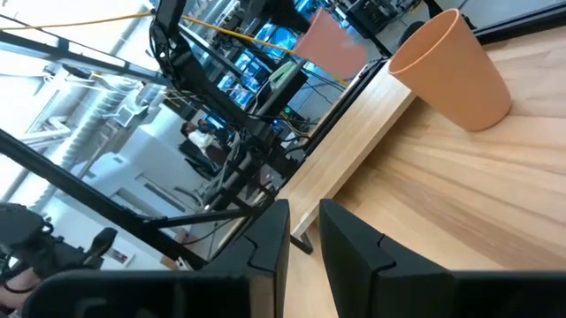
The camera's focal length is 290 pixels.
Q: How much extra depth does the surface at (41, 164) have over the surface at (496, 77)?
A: Around 15.0 inches
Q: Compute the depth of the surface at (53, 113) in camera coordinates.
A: Around 147.1 inches
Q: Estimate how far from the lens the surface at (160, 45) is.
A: Around 24.0 inches
